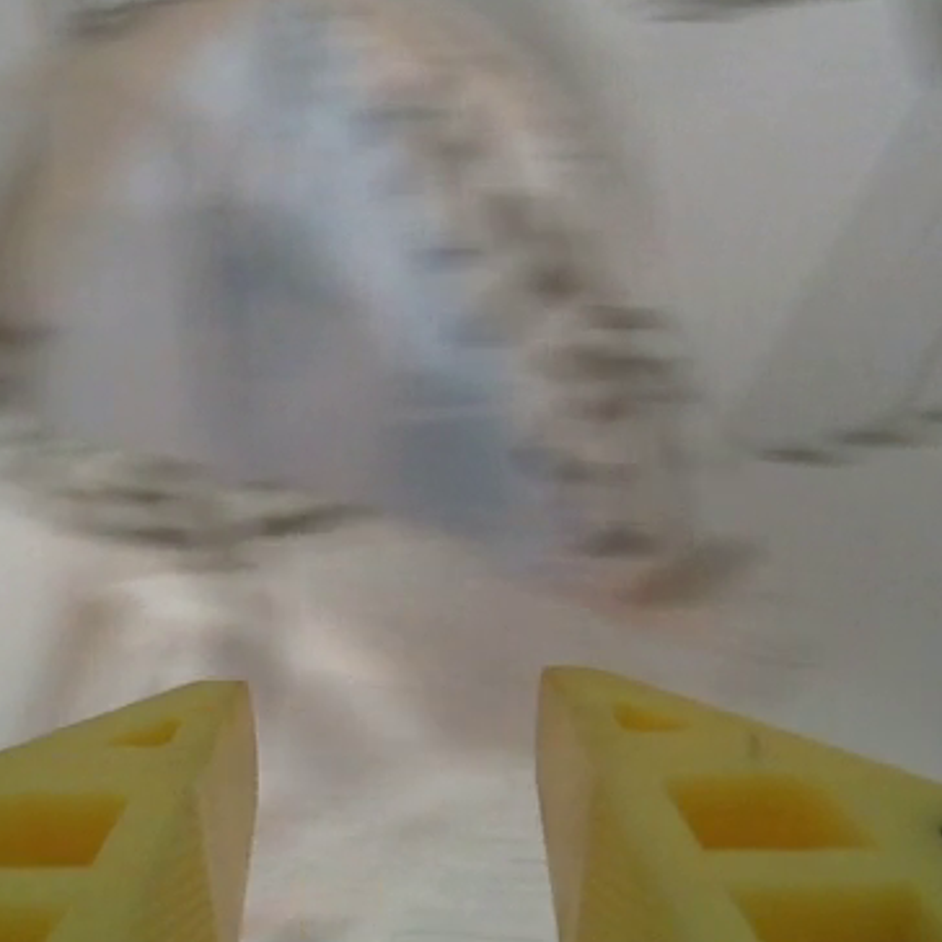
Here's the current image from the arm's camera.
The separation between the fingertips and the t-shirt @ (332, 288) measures 7.9 centimetres.
